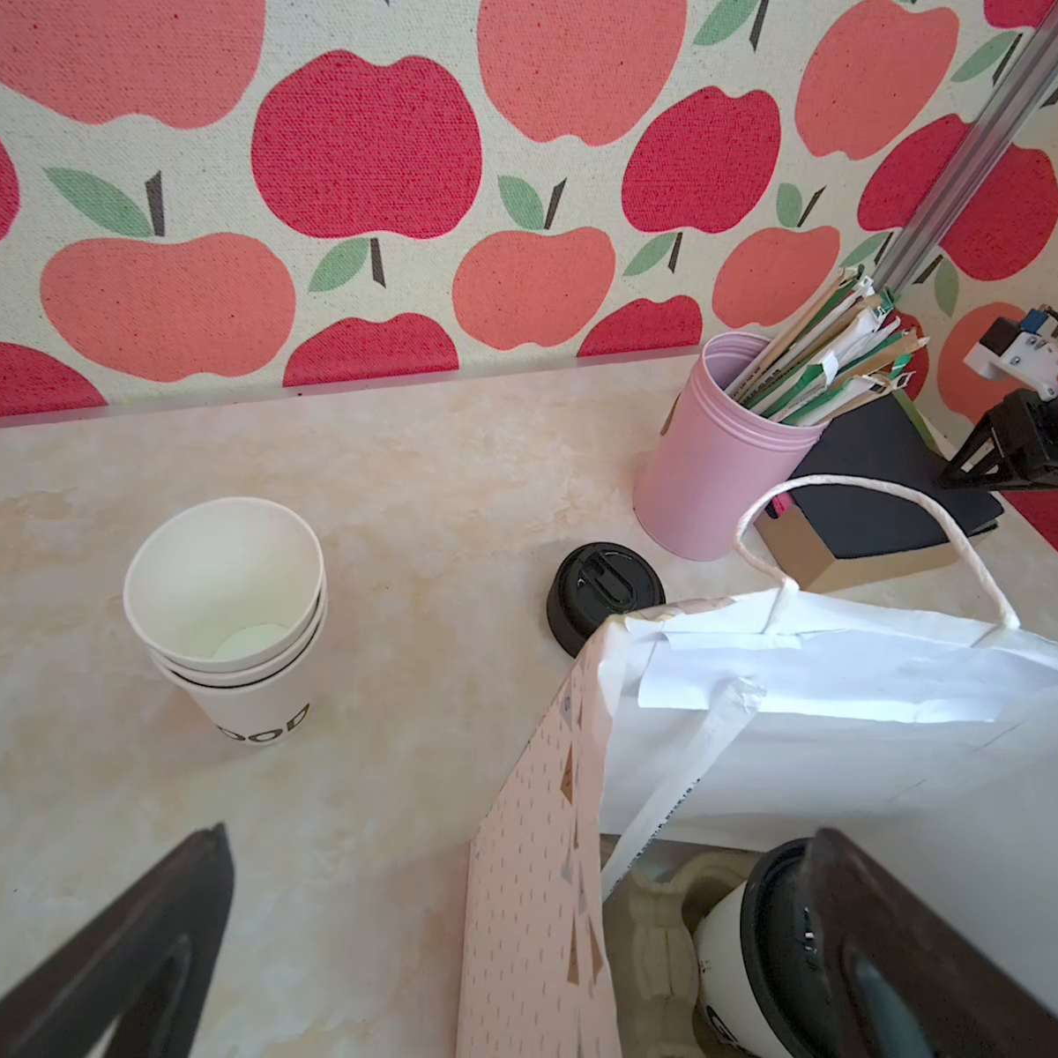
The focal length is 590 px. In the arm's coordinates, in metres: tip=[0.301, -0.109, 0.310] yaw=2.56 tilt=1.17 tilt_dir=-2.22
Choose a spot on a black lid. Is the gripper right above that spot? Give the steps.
Black lid: at (607, 582)
Where the gripper would land: (419, 997)
Offset right in the picture ~ 0.118 m
Offset up in the picture ~ 0.233 m
Picture right, in the arm's axes = (cos(yaw), sin(yaw)) = (cos(2.56), sin(2.56)) = (-0.836, 0.549)
Picture up, in the arm's axes = (-sin(yaw), cos(yaw)) = (-0.549, -0.836)
Move = offset right * picture right + offset up * picture up = 0.118 * (-0.836, 0.549) + 0.233 * (-0.549, -0.836) = (-0.227, -0.130) m
New position = tip + move = (0.301, -0.109) + (-0.227, -0.130) = (0.074, -0.239) m
Length of the move = sqrt((-0.227)**2 + (-0.130)**2) = 0.262 m
Lined up (within 0.02 m)? 0.262 >= 0.02, so no
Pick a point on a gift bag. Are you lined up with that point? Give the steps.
Gift bag: at (1054, 791)
Where the gripper would land: (419, 997)
Offset right in the picture ~ 0.236 m
Offset up in the picture ~ 0.050 m
Picture right, in the arm's axes = (cos(yaw), sin(yaw)) = (cos(2.56), sin(2.56)) = (-0.836, 0.549)
Picture up, in the arm's axes = (-sin(yaw), cos(yaw)) = (-0.549, -0.836)
Move = offset right * picture right + offset up * picture up = 0.236 * (-0.836, 0.549) + 0.050 * (-0.549, -0.836) = (-0.225, 0.088) m
New position = tip + move = (0.301, -0.109) + (-0.225, 0.088) = (0.076, -0.021) m
Length of the move = sqrt((-0.225)**2 + 0.088**2) = 0.242 m
Lined up (within 0.02 m)? 0.242 >= 0.02, so no
